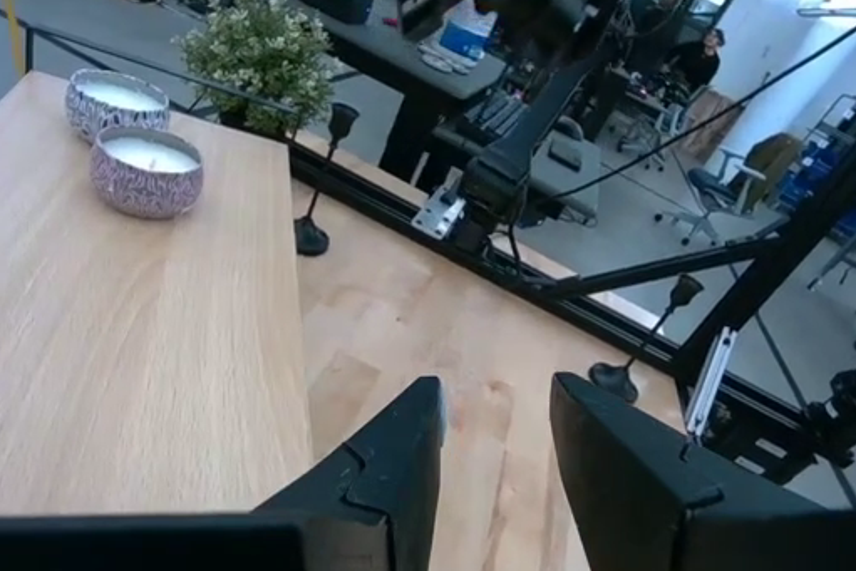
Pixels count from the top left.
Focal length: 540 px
Operator: the move, not forward, that aims the claw at the patterned candle bowl at pixel [144, 159] (metres)?
Robot: 0.190 to the left, 0.023 up
Operator: What's the range from the camera to the patterned candle bowl at pixel [144, 159] (metres)? Number only.
Robot: 0.325
